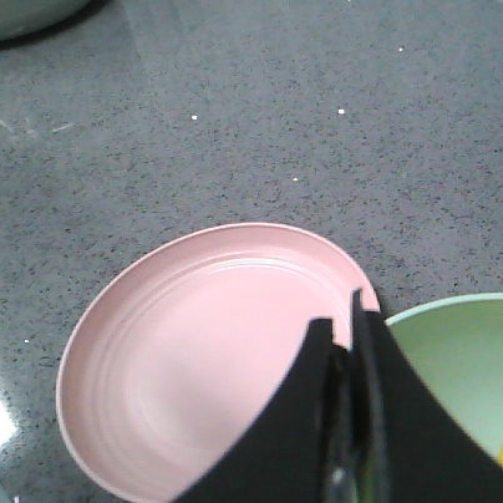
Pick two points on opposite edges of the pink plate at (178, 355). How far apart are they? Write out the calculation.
Real span ≈ 19.5 cm
Opposite edges: (72, 454), (316, 236)
Apparent span = √((316 − 72)² + (454 − 236)²) = 327 px
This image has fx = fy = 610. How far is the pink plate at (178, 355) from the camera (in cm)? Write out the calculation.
Depth = focal length × real span / apparent span = 610 × 19.5 / 327 = 36.4 cm
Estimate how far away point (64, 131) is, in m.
0.62
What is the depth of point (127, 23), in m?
0.79
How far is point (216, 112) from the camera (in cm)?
61.1
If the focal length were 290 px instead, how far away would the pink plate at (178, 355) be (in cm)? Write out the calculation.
Depth = focal length × real span / apparent span = 290 × 19.5 / 327 = 17.3 cm
